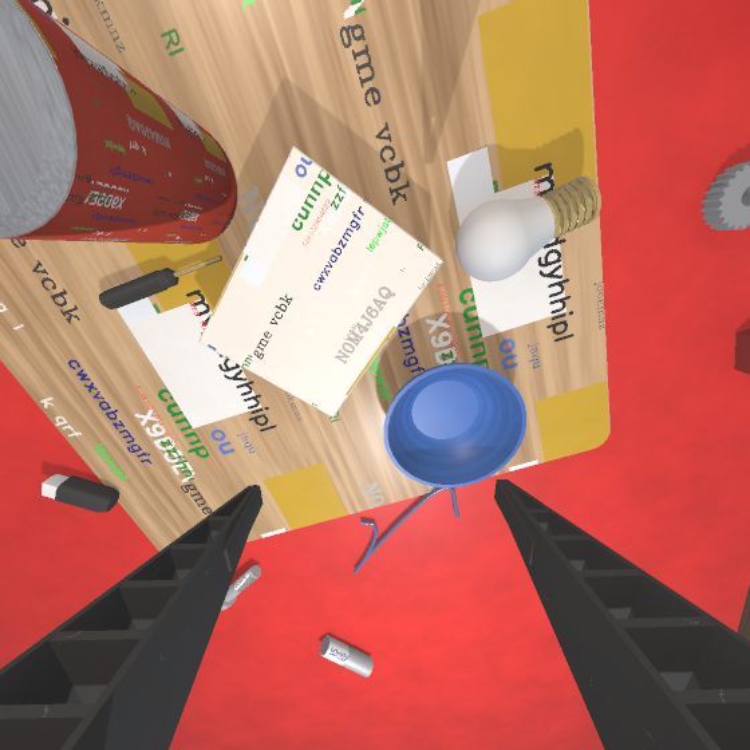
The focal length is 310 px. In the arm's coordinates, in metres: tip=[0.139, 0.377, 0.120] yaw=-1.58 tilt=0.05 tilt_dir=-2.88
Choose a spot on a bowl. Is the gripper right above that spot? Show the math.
Bowl: pixel (454, 425)
Going straight down, the gripper lands at: (372, 365)
Gap right in the picture ≈ 0.064 m
Gap up in the picture ≈ -0.051 m
Picture right, in the arm's axes = (cos(yaw), sin(yaw)) = (cos(-1.58), sin(-1.58)) = (-0.009, -1.000)
Picture up, in the arm's axes = (-sin(yaw), cos(yaw)) = (1.000, -0.009)
Move = gap right · picture right + gap up · picture up = 0.064 · (-0.009, -1.000) + (-0.051) · (1.000, -0.009) = (-0.052, -0.064) m
Target = tip + move = (0.139, 0.377) + (-0.052, -0.064) = (0.087, 0.313) m
Length of the move = √((-0.052)² + (-0.064)²) = 0.082 m
Lined up (within 0.02 m)? 0.082 ≥ 0.02, so no
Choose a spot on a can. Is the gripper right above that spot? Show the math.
Can: pixel (98, 146)
Going straight down, the gripper lands at: (372, 365)
Gap right in the picture ≈ -0.080 m
Gap up in the picture ≈ 0.111 m
Picture right, in the arm's axes = (cos(yaw), sin(yaw)) = (cos(-1.58), sin(-1.58)) = (-0.009, -1.000)
Picture up, in the arm's axes = (-sin(yaw), cos(yaw)) = (1.000, -0.009)
Move = gap right · picture right + gap up · picture up = -0.080 · (-0.009, -1.000) + 0.111 · (1.000, -0.009) = (0.112, 0.079) m
Target = tip + move = (0.139, 0.377) + (0.112, 0.079) = (0.251, 0.456) m
Length of the move = √(0.112² + 0.079²) = 0.137 m
Lined up (within 0.02 m)? 0.137 ≥ 0.02, so no
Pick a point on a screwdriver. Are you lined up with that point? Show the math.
Screwdriver: pixel (147, 285)
Going straight down, the gripper lands at: (372, 365)
Gap right in the picture ≈ -0.143 m
Gap up in the picture ≈ 0.063 m
Picture right, in the arm's axes = (cos(yaw), sin(yaw)) = (cos(-1.58), sin(-1.58)) = (-0.009, -1.000)
Picture up, in the arm's axes = (-sin(yaw), cos(yaw)) = (1.000, -0.009)
Move = gap right · picture right + gap up · picture up = -0.143 · (-0.009, -1.000) + 0.063 · (1.000, -0.009) = (0.064, 0.142) m
Target = tip + move = (0.139, 0.377) + (0.064, 0.142) = (0.203, 0.519) m
Length of the move = √(0.064² + 0.142²) = 0.156 m
Lined up (within 0.02 m)? 0.156 ≥ 0.02, so no
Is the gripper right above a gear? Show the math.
Gear: pixel (727, 200)
Going straight down, the gripper lands at: (372, 365)
Gap right in the picture ≈ 0.217 m
Gap up in the picture ≈ 0.105 m
Picture right, in the arm's axes = (cos(yaw), sin(yaw)) = (cos(-1.58), sin(-1.58)) = (-0.009, -1.000)
Picture up, in the arm's axes = (-sin(yaw), cos(yaw)) = (1.000, -0.009)
Move = gap right · picture right + gap up · picture up = 0.217 · (-0.009, -1.000) + 0.105 · (1.000, -0.009) = (0.103, -0.218) m
Target = tip + move = (0.139, 0.377) + (0.103, -0.218) = (0.242, 0.159) m
Length of the move = √(0.103² + (-0.218)²) = 0.241 m
Lined up (within 0.02 m)? 0.241 ≥ 0.02, so no
